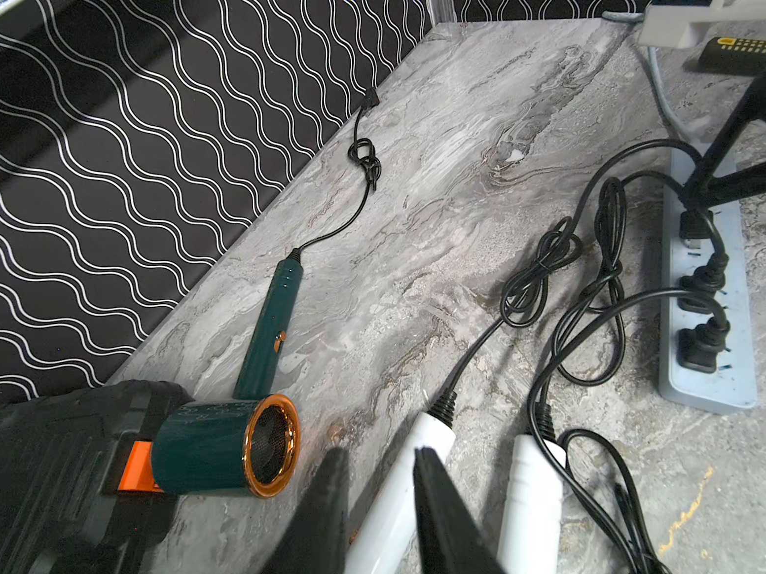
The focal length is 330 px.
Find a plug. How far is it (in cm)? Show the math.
Pixel: (703, 340)
Endpoints: (694, 370), (706, 322)
Apparent size = √((706 − 694)² + (370 − 322)²) = 49 px
Physical size ≈ 3.2 cm
Depth = focal length × physical size ÷ apparent size = 330 × 3.2 ÷ 49 = 21.6 cm
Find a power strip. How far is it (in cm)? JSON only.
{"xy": [723, 391], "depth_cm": 21.4}
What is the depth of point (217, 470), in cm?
25.8
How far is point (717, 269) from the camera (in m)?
0.225
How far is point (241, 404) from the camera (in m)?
0.277
